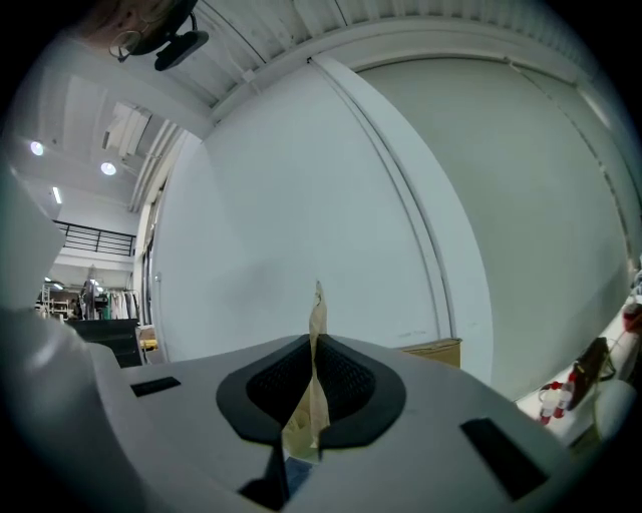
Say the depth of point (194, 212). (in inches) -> 31.4 inches
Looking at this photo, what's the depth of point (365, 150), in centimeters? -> 39.6 centimeters
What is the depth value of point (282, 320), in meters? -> 0.422 meters
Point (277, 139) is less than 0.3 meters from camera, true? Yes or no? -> no
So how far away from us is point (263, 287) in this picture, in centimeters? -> 46.7 centimeters
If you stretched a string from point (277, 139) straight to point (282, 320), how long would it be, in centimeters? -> 72.7 centimeters
